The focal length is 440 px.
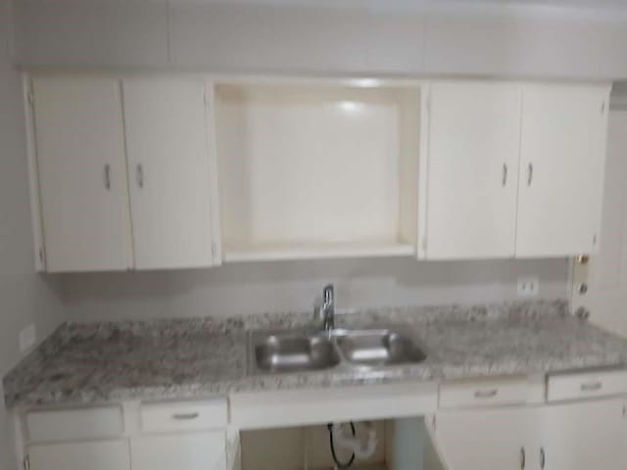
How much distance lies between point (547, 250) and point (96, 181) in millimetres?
2068

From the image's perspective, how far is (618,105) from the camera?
2.39 meters

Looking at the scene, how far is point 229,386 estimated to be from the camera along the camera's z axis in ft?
5.59

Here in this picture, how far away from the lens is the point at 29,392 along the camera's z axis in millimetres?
1598

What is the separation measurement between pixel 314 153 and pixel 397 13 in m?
0.74

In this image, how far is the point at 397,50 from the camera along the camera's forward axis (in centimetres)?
190

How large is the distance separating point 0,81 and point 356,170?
1.55 metres

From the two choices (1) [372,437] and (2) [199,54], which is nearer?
(2) [199,54]

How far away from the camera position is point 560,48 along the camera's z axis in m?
2.00

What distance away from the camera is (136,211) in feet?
6.18

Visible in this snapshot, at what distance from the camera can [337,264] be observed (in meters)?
2.33

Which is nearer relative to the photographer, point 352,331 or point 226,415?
point 226,415

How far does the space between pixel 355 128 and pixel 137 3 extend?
1.12 m

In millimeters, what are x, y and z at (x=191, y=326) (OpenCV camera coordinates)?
(-611, 459, 2223)

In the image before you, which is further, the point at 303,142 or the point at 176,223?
the point at 303,142

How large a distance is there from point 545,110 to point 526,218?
0.50 meters

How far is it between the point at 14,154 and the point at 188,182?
0.64 m

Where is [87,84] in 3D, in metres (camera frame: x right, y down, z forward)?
(-0.91, -0.61, 1.79)

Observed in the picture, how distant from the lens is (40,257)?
1.85m

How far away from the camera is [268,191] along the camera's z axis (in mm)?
2258

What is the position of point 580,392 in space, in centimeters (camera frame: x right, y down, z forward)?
(117, 69, 194)
